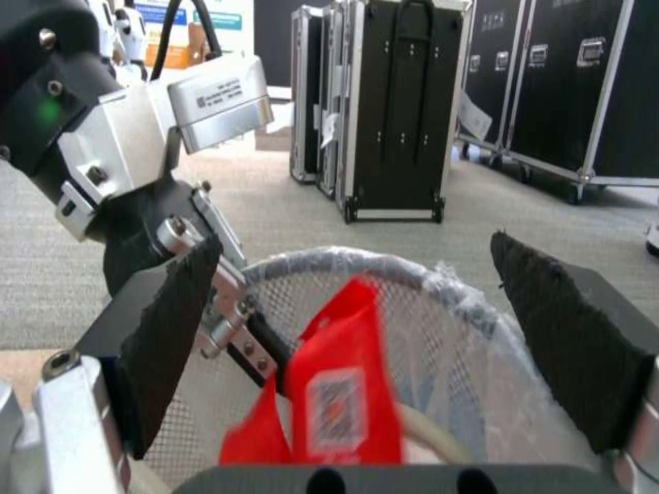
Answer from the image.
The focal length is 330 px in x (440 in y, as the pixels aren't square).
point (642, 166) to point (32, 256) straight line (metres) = 3.13
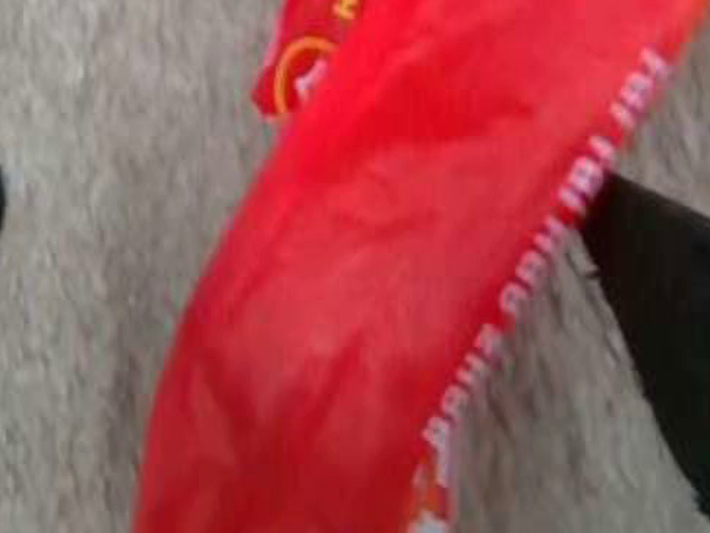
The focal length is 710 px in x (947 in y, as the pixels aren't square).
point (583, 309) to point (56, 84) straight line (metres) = 0.12
